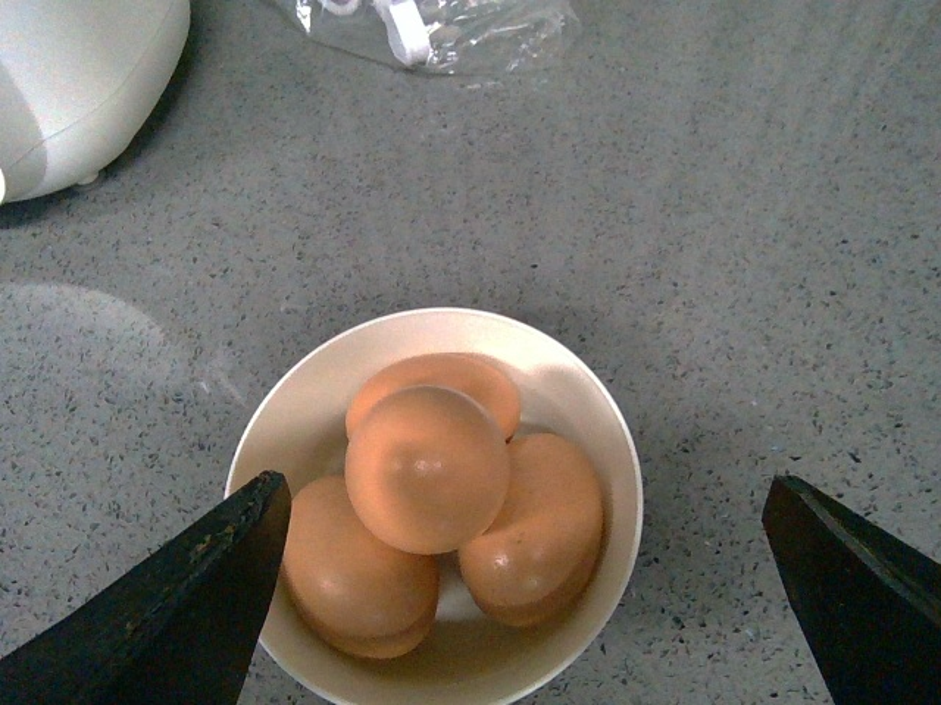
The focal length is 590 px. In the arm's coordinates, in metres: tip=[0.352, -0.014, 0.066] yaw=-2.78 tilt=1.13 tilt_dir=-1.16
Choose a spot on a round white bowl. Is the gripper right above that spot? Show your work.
Round white bowl: pixel (475, 661)
Spot straight below the gripper: (522, 586)
Gap right in the image ≈ -0.014 m
Gap up in the image ≈ -0.016 m
Image right, in the arm's axes = (cos(yaw), sin(yaw)) = (cos(-2.78), sin(-2.78)) = (-0.935, -0.354)
Image up, in the arm's axes = (-sin(yaw), cos(yaw)) = (0.354, -0.935)
Move = gap right × image right + gap up × image up = -0.014 × (-0.935, -0.354) + (-0.016) × (0.354, -0.935) = (0.007, 0.020) m
New position = tip + move = (0.352, -0.014) + (0.007, 0.020) = (0.359, 0.006) m
Distance to move = √(0.007² + 0.020²) = 0.021 m
Lined up (within 0.02 m)? 0.021 ≥ 0.02, so no
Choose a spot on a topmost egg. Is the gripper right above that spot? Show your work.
Topmost egg: pixel (465, 373)
Spot straight below the gripper: (522, 586)
Gap right in the image ≈ -0.016 m
Gap up in the image ≈ 0.064 m
Image right, in the arm's axes = (cos(yaw), sin(yaw)) = (cos(-2.78), sin(-2.78)) = (-0.935, -0.354)
Image up, in the arm's axes = (-sin(yaw), cos(yaw)) = (0.354, -0.935)
Move = gap right × image right + gap up × image up = -0.016 × (-0.935, -0.354) + 0.064 × (0.354, -0.935) = (0.038, -0.054) m
New position = tip + move = (0.352, -0.014) + (0.038, -0.054) = (0.390, -0.068) m
Distance to move = √(0.038² + (-0.054)²) = 0.066 m
Lined up (within 0.02 m)? 0.066 ≥ 0.02, so no
